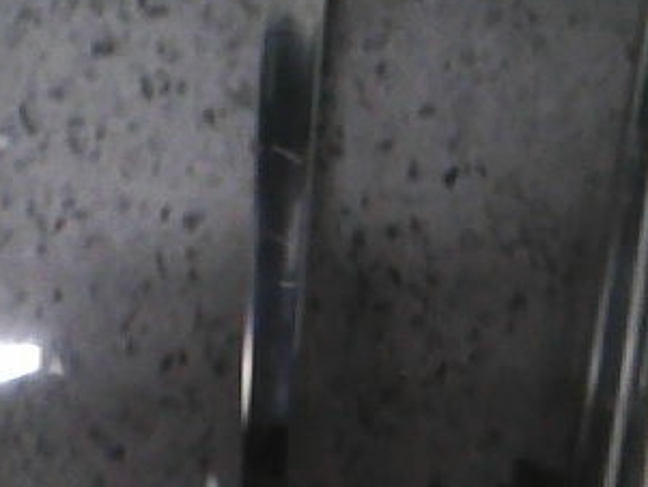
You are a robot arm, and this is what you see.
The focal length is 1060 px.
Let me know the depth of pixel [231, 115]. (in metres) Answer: 0.137m
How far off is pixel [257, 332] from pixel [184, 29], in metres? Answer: 0.040m
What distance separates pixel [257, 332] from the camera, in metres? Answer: 0.140m
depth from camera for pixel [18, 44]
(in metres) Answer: 0.135m
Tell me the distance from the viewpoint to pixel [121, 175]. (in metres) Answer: 0.137m
